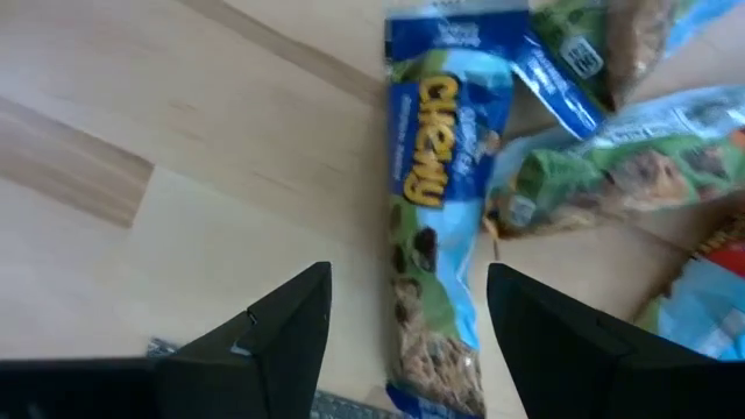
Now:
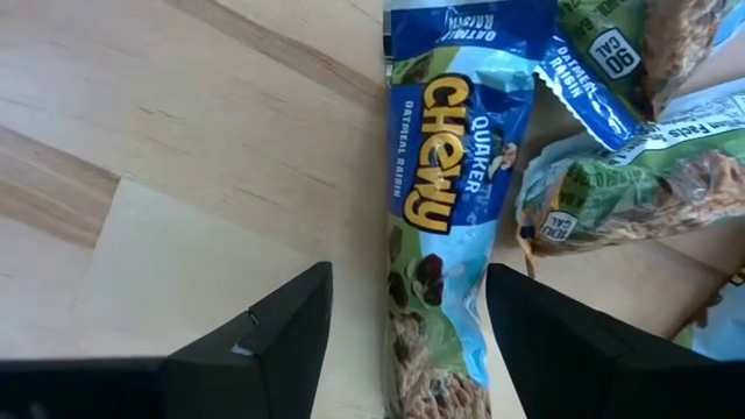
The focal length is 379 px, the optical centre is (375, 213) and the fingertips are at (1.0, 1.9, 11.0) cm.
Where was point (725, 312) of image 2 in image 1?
[688, 285]
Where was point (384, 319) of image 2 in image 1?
[386, 285]
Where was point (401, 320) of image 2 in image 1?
[400, 286]
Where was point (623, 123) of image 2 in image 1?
[591, 116]
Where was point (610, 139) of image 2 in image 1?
[580, 129]
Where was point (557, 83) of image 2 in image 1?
[534, 82]
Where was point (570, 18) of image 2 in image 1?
[545, 25]
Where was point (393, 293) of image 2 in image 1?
[394, 262]
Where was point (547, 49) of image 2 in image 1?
[524, 53]
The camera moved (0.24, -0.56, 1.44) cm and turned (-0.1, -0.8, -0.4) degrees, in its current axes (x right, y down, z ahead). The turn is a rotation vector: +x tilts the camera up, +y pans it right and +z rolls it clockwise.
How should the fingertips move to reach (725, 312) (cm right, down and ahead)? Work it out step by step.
In image 1: (688, 285)
Lens distortion: small
Corrected for the turn = (688, 285) rotated by (0.1, 0.8, 0.4) degrees = (696, 287)
Parallax in x = 696 - 725 = -29 px
Pixels from centre = 696 - 375 = 321 px
Depth = (focal length · move right - pixels from centre · move ahead) / parallax = (379 · 0.24 - 321 · 1.44) / (-29) = (90.96 - 462.24) / (-29) = -371.28 / (-29) = 12.8 cm
Right of the camera ≈ 12.0 cm
Down from the camera ≈ 3.4 cm
From the fingertips = (right, down, depth) - fingertips = (12.0, 3.4, 12.8) - (1.0, 1.9, 11.0) = (11.0, 1.5, 1.8) cm
Between the fingers? no
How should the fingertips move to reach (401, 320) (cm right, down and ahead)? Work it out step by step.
In image 1: (400, 286)
Lens distortion: small
Corrected for the turn = (400, 286) rotated by (0.1, 0.8, 0.4) degrees = (405, 286)
Parallax in y = 286 - 320 = -34 px
Pixels from centre = 286 - 213 = 73 px
Depth = (focal length · move down - pixels from centre · move ahead) / parallax = (379 · (-0.56) - 73 · 1.44) / (-34) = (-212.24 - 105.12) / (-34) = -317.36 / (-34) = 9.3 cm
Right of the camera = (x - centre x) · depth / focal length = (401 - 375) · 9.3 / 379 = 0.6 cm
Down from the camera = (y - centre y) · depth / focal length = (320 - 213) · 9.3 / 379 = 2.6 cm
From the fingertips = (right, down, depth) - fingertips = (0.6, 2.6, 9.3) - (1.0, 1.9, 11.0) = (-0.4, 0.7, -1.7) cm
Between the fingers? yes
